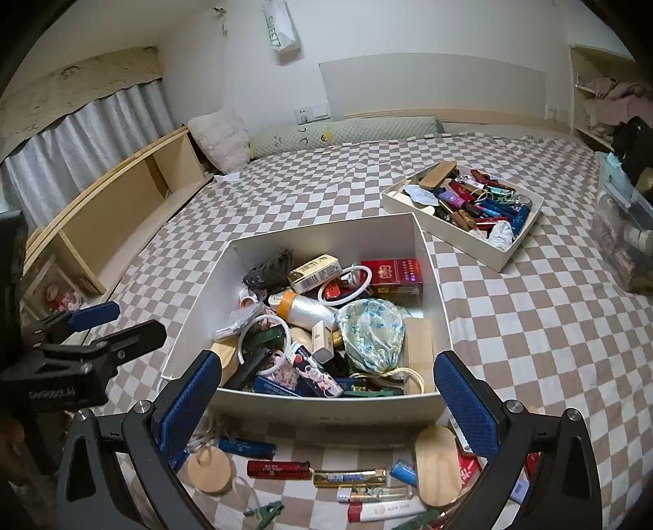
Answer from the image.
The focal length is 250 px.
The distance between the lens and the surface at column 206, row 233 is 26.3 inches.
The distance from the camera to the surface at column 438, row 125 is 35.4 inches.
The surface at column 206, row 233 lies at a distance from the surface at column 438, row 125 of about 41.1 inches.
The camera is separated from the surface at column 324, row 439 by 9.7 inches.
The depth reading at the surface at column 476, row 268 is 15.2 inches.
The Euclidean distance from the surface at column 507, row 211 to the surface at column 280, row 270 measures 18.0 inches.
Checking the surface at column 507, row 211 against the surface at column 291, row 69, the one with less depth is the surface at column 507, row 211.
